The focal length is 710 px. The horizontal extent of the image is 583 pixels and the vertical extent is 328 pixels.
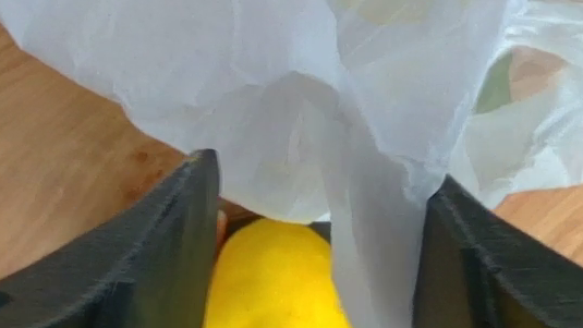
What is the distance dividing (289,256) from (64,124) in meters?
0.121

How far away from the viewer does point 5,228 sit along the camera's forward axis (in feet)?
1.072

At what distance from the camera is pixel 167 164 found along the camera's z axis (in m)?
0.339

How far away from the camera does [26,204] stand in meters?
0.327

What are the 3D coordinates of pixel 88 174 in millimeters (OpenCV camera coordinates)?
(-93, 4, 332)

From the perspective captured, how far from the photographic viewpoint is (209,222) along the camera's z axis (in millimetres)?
143

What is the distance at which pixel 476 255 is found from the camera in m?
0.092

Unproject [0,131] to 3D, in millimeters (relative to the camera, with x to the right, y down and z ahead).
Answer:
(-129, -15, 319)

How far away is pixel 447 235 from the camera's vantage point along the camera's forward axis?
10.4 cm

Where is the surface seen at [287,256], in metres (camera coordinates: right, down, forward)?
(-0.002, 0.036, 0.289)

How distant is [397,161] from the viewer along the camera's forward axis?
12.7cm

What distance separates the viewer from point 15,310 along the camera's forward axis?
73 millimetres

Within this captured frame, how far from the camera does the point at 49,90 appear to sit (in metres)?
0.321
